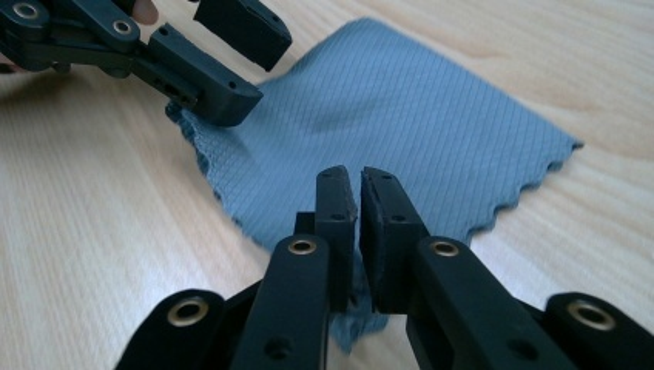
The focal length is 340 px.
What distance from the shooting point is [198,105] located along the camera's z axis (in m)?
0.13

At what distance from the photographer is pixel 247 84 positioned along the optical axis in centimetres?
12.7

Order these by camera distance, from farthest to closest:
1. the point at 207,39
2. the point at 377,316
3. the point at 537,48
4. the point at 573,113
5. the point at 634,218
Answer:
the point at 207,39, the point at 537,48, the point at 573,113, the point at 634,218, the point at 377,316

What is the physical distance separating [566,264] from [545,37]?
0.419 feet

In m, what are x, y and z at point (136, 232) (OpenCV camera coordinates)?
(-0.077, 0.019, 0.135)

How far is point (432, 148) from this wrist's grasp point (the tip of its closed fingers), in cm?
4.7

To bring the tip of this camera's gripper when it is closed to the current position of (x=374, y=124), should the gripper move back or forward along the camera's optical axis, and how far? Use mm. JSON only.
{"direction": "forward", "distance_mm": 33}

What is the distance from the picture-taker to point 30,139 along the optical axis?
0.559 feet

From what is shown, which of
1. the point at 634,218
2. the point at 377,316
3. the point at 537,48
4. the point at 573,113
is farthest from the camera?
the point at 537,48

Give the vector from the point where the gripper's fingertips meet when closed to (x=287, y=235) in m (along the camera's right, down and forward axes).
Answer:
(-0.022, 0.009, 0.003)

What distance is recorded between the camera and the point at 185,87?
0.12 metres

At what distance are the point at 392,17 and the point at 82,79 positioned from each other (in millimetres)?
186

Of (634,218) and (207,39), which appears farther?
(207,39)

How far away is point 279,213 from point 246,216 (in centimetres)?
1.3

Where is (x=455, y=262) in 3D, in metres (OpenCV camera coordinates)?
(0.025, 0.015, 0.064)

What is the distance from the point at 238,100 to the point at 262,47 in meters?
0.04

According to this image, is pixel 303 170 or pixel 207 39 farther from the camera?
pixel 207 39

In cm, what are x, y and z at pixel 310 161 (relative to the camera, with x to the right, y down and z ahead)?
(-0.6, -1.0, 13.6)

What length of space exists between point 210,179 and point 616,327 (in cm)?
12.4

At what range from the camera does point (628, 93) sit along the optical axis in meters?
0.15

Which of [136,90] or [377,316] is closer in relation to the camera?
[377,316]

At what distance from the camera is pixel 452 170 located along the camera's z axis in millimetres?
132

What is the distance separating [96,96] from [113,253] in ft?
0.34

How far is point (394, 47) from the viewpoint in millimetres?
166

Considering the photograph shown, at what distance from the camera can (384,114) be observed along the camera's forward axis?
0.482 ft

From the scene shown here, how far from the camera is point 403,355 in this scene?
102 millimetres

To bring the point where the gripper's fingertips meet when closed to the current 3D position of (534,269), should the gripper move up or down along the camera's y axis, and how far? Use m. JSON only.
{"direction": "down", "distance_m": 0.020}
